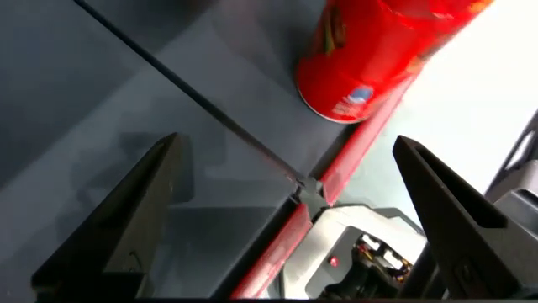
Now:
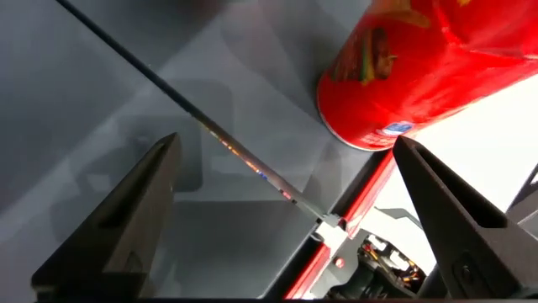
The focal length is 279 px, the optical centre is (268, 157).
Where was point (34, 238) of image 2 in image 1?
[46, 195]
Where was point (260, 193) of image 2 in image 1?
[245, 158]
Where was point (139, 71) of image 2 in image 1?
[139, 55]
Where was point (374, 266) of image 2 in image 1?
[368, 265]
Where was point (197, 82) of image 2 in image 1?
[191, 64]
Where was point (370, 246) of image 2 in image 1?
[364, 245]
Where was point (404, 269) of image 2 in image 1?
[398, 268]
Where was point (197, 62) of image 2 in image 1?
[191, 48]
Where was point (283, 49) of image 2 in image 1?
[266, 37]
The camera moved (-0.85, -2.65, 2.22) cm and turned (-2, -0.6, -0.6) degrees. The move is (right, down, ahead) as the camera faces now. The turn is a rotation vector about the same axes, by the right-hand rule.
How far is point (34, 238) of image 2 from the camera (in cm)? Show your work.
In image 1: (46, 195)
Lens distortion: small
Without the rotation = (46, 195) rotated by (2, 0.6, 0.6) degrees = (51, 183)
Disparity in y = 183 - 238 = -55 px
Pixels from centre = 183 - 157 = 26 px
Depth = (focal length * move down - pixels from centre * move ahead) / disparity = (279 * (-2.65) - 26 * 2.22) / (-55) = (-739.35 - 57.72) / (-55) = -797.07 / (-55) = 14.5 cm
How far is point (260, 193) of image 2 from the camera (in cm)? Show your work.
In image 1: (245, 158)
Lens distortion: small
Without the rotation = (245, 158) rotated by (2, 0.6, 0.6) degrees = (248, 148)
Disparity in y = 148 - 193 = -45 px
Pixels from centre = 148 - 157 = -9 px
Depth = (focal length * move down - pixels from centre * move ahead) / disparity = (279 * (-2.65) - (-9) * 2.22) / (-45) = (-739.35 - (-19.98)) / (-45) = -719.37 / (-45) = 16.0 cm
